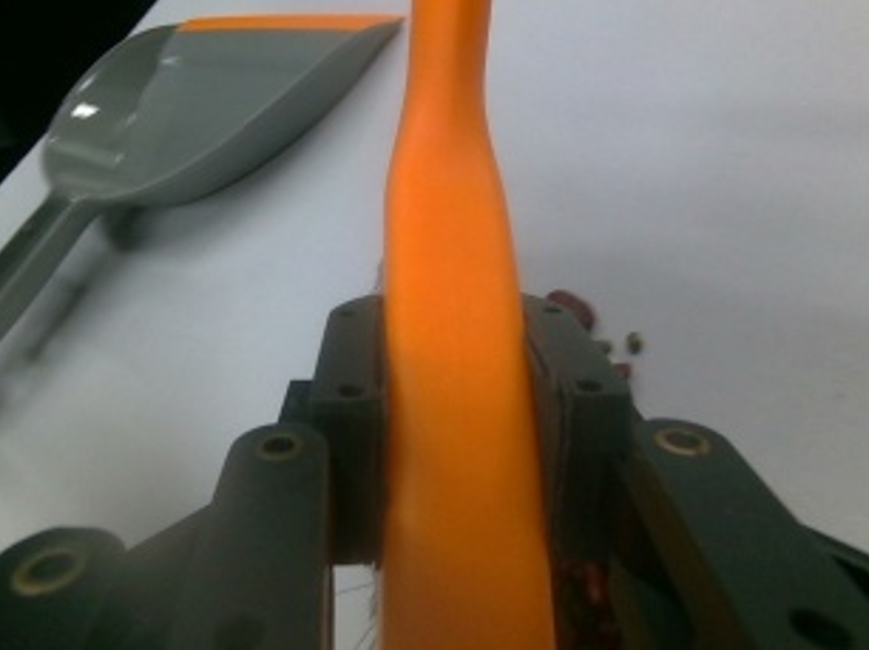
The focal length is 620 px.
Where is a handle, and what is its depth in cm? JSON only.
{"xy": [450, 254], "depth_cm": 8.9}
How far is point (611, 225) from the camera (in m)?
0.187
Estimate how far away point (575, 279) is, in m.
0.184
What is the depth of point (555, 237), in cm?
19.4
